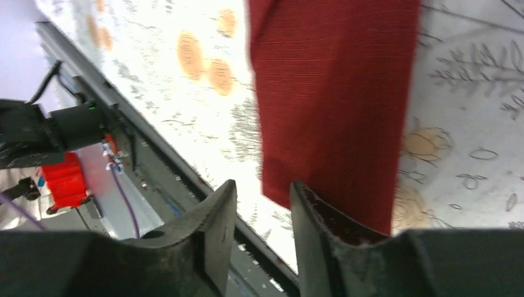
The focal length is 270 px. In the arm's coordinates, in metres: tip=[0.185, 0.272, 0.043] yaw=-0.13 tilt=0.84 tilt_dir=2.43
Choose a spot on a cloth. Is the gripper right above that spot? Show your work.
Cloth: pixel (332, 64)
Going straight down, the gripper lands at: (296, 165)
Gap right in the image ~ 0.016 m
Gap up in the image ~ 0.063 m
Image right, in the arm's axes = (cos(yaw), sin(yaw)) = (cos(-0.13), sin(-0.13)) = (0.992, -0.130)
Image up, in the arm's axes = (-sin(yaw), cos(yaw)) = (0.130, 0.992)
Move = gap right * image right + gap up * image up = 0.016 * (0.992, -0.130) + 0.063 * (0.130, 0.992) = (0.024, 0.060) m
Goal = tip + move = (0.185, 0.272) + (0.024, 0.060) = (0.209, 0.332) m
Distance to move = sqrt(0.024**2 + 0.060**2) = 0.065 m
Lined up (within 0.02 m)? 0.065 >= 0.02, so no
